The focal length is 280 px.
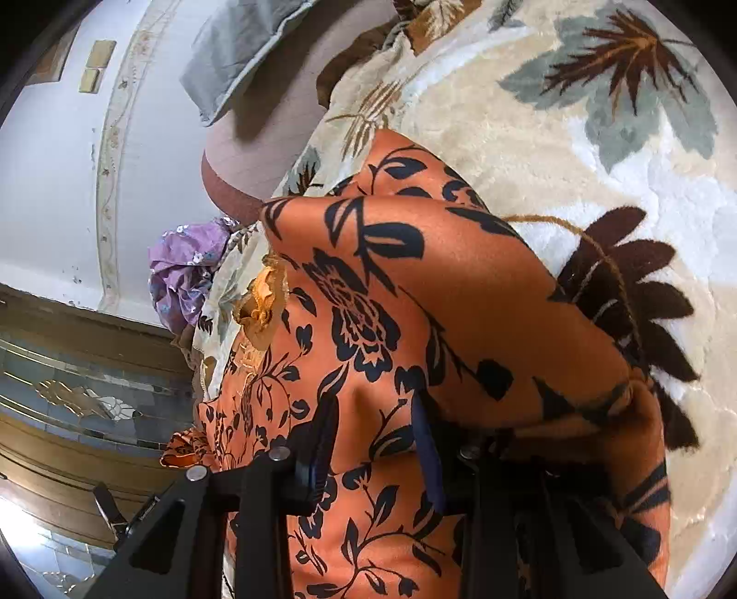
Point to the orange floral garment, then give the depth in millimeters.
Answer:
(369, 286), 106 millimeters

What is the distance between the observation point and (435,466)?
2.84 inches

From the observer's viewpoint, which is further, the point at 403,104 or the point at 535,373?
the point at 403,104

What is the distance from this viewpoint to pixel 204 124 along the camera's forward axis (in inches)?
11.29

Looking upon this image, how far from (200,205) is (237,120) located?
0.475m

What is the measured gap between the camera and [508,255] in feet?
0.215

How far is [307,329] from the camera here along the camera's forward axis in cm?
19.2

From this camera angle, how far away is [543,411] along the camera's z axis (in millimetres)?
62

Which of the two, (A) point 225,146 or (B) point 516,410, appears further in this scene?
(A) point 225,146

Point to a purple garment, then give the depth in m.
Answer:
(184, 272), 0.528 m

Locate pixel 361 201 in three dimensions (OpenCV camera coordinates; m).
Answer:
(-0.004, -0.043, 0.093)

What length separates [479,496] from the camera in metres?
0.057

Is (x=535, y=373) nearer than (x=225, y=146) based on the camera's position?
Yes

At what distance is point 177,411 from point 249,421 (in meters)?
1.015

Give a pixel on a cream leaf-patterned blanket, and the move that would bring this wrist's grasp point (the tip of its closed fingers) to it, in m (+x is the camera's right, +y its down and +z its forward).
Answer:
(530, 138), offset (0.069, -0.119, -0.036)

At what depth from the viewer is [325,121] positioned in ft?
0.935

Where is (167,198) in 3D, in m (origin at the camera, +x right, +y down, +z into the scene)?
(-0.630, -0.385, 0.636)

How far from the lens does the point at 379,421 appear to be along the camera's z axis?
0.417 ft

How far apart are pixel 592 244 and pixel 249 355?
0.327 m
